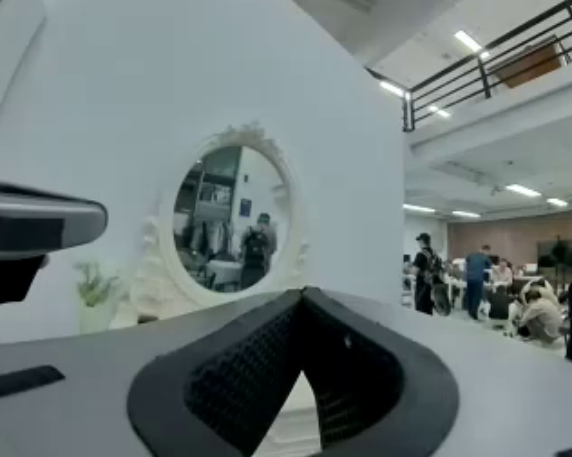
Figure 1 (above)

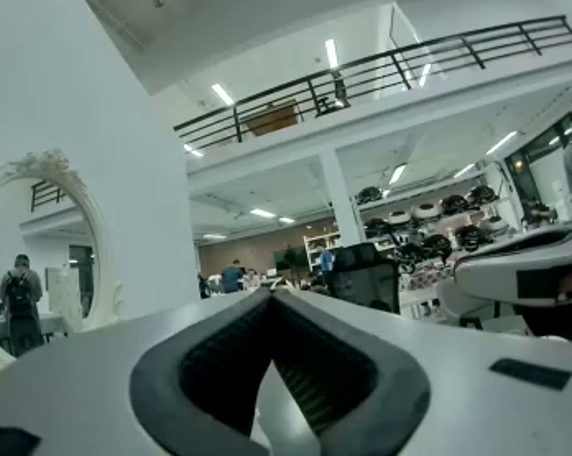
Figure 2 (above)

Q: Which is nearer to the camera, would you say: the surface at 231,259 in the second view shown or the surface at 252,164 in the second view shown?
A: the surface at 252,164 in the second view shown
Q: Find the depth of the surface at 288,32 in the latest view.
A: 355.3 centimetres
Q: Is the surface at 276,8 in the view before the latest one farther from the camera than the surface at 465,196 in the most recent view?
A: no
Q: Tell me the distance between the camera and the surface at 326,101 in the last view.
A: 326.2 centimetres
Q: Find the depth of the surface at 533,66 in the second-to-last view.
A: 190.3 centimetres
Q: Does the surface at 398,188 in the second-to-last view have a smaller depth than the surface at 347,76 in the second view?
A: yes
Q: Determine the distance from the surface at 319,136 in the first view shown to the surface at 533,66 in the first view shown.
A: 286.8 centimetres
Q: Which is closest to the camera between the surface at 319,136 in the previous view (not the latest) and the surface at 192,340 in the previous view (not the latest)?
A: the surface at 192,340 in the previous view (not the latest)
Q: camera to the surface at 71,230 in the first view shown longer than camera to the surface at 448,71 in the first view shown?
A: no
